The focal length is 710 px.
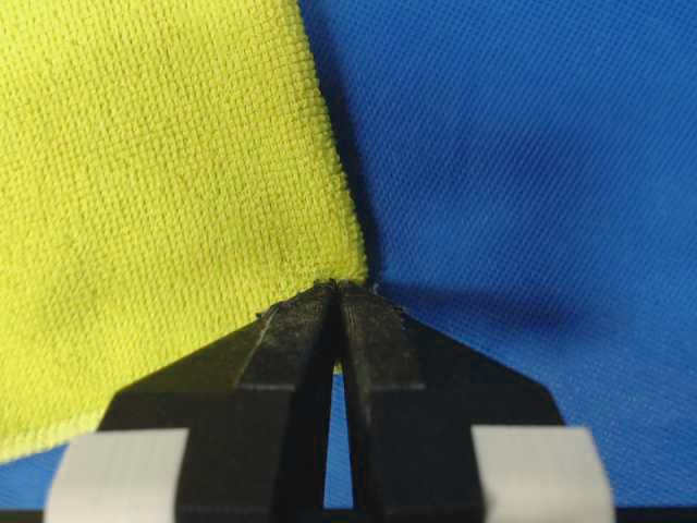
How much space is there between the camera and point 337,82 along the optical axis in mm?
154

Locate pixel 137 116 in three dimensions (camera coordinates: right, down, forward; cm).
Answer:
(-4.7, -3.5, 16.1)

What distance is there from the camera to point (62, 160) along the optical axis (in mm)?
162

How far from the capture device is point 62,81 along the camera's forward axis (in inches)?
6.35

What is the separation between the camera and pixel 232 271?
16.3 centimetres

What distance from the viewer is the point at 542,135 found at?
0.490 ft

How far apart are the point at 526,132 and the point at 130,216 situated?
0.295ft

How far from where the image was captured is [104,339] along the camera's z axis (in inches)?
6.45

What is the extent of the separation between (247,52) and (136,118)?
2.9cm

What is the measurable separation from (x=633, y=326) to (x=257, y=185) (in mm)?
88

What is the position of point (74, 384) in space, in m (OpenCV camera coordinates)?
(-0.063, 0.026, 0.165)

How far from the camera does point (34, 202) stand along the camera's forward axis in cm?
16.2

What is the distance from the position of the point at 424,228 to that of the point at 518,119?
0.030 meters

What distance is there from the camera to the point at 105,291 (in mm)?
163

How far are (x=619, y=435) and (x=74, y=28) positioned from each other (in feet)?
0.500

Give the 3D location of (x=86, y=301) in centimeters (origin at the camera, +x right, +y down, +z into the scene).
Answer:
(-5.9, 0.7, 16.3)

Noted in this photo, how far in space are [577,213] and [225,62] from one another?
0.085 meters

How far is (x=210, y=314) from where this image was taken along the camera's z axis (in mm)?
163
